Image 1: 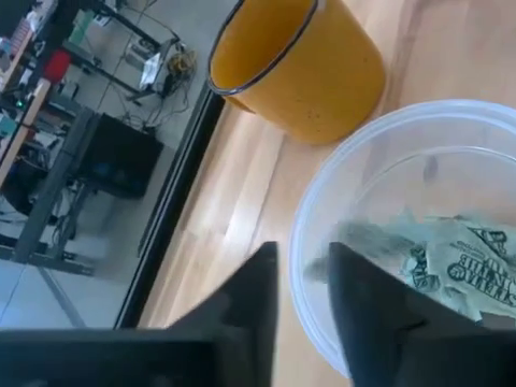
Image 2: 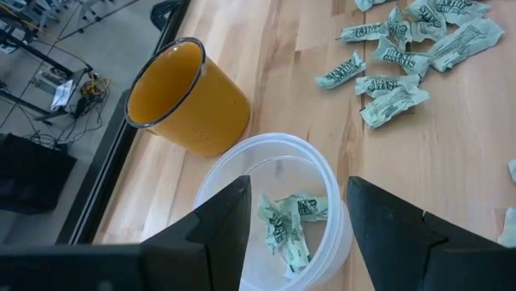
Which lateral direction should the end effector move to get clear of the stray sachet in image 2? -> left
